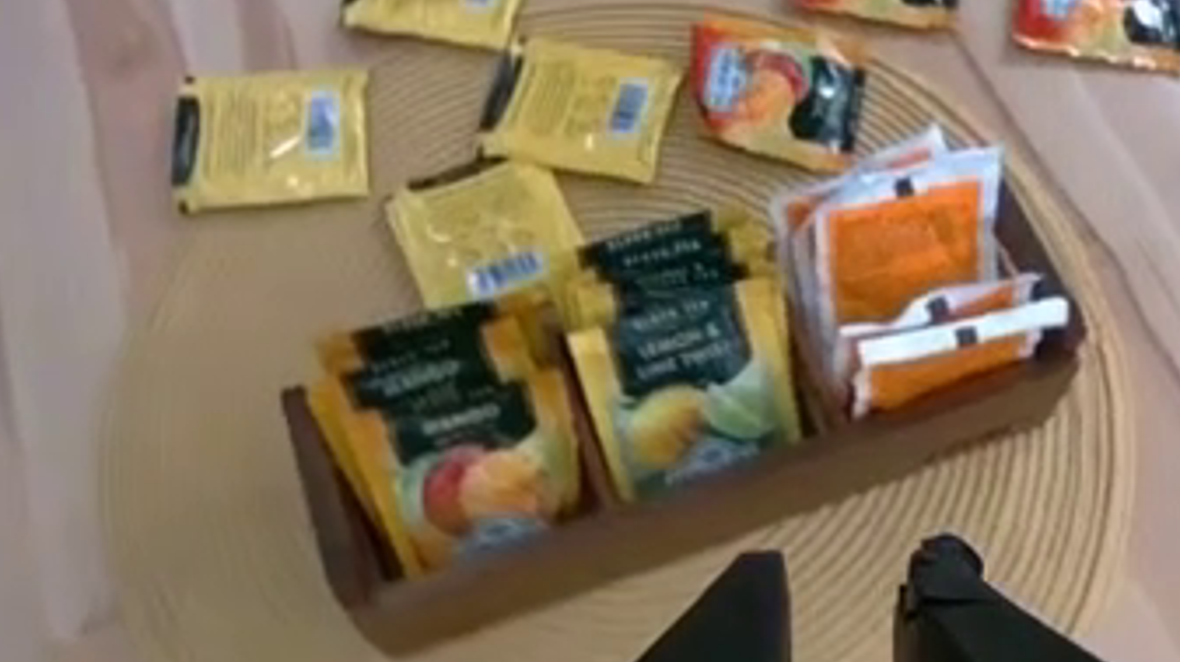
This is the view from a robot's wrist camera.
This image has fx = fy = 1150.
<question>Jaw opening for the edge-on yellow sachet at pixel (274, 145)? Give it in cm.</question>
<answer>7.6 cm</answer>
